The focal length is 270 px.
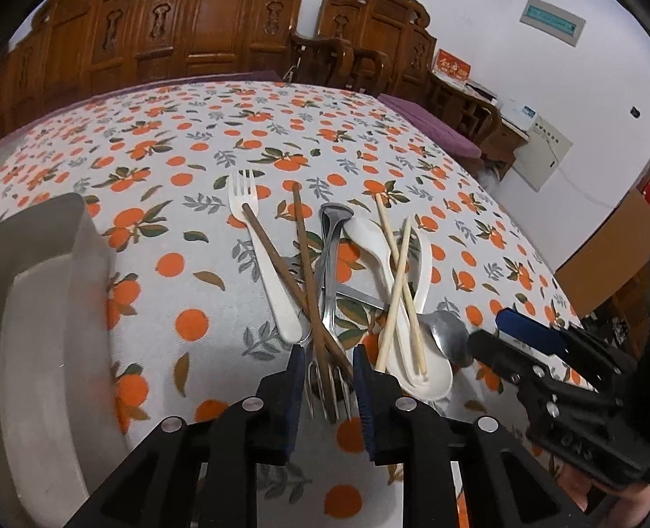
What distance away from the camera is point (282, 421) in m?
0.067

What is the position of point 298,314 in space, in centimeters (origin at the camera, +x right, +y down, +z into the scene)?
(-1.7, 3.2, 16.8)

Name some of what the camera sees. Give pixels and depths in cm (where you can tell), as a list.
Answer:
- metal fork (332,394): 14.1 cm
- white soup spoon (431,377): 15.0 cm
- white plastic fork (268,267): 18.4 cm
- grey tray (44,317)

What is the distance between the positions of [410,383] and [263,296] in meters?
0.108

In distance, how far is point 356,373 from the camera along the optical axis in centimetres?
10.0

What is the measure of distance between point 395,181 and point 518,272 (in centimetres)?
19.8

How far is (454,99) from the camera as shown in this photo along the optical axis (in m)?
1.095

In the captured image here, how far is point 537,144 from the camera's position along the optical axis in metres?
1.165

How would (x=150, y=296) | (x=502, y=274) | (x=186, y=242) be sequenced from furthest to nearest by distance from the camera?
(x=502, y=274)
(x=186, y=242)
(x=150, y=296)

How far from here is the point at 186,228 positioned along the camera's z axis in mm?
188

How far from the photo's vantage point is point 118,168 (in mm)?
215

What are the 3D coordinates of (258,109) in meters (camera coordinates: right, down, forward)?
(-0.105, -0.247, 0.372)

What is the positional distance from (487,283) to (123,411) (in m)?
0.321

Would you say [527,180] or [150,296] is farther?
[527,180]

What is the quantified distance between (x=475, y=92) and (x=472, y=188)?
1497 millimetres

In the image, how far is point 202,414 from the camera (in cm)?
11.4

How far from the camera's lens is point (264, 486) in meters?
0.098

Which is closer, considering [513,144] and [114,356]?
[114,356]
